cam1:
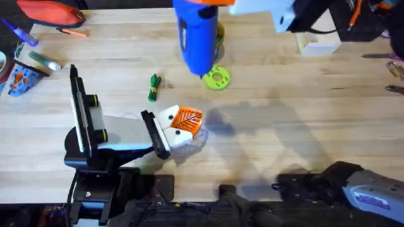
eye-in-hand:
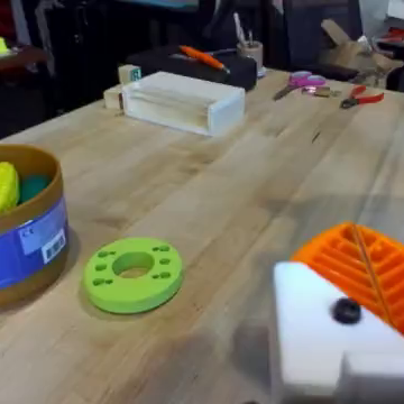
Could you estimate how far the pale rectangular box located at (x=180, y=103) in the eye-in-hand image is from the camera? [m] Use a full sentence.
The pale rectangular box located at (x=180, y=103) in the eye-in-hand image sits 0.681 m from the camera.
